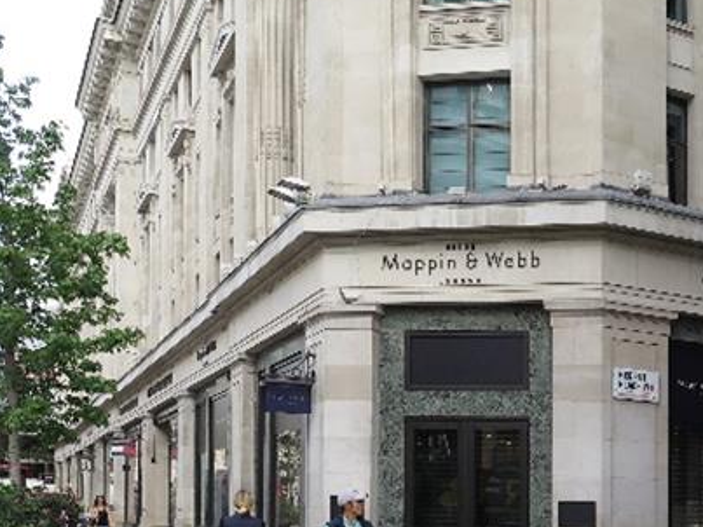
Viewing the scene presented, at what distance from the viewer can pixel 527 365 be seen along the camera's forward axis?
829 inches

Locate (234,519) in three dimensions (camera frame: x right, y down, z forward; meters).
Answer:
(-1.19, 2.60, 15.38)

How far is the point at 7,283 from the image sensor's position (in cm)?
3149

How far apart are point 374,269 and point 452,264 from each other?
116cm

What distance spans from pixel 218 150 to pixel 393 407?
1450 cm

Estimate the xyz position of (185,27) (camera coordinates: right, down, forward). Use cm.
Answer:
(-440, -629, 4037)

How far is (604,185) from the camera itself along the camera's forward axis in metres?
21.0

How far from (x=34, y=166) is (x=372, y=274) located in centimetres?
1259

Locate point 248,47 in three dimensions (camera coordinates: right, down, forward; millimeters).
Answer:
(-1961, -4109, 28917)

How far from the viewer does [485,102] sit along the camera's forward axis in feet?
72.3

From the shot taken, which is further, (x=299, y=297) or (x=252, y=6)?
(x=252, y=6)

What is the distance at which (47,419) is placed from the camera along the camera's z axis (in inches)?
1268

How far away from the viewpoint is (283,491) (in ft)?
85.2

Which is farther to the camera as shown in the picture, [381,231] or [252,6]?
[252,6]

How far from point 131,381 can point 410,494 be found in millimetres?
29909

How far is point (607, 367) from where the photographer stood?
67.9ft

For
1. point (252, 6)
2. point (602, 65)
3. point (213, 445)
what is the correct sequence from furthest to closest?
1. point (213, 445)
2. point (252, 6)
3. point (602, 65)

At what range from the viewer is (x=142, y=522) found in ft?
150

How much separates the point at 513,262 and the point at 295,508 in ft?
20.9

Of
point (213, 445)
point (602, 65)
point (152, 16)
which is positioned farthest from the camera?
point (152, 16)

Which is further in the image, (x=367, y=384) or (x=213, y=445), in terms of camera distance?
(x=213, y=445)

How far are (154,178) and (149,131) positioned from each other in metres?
2.85

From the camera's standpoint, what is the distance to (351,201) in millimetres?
21740
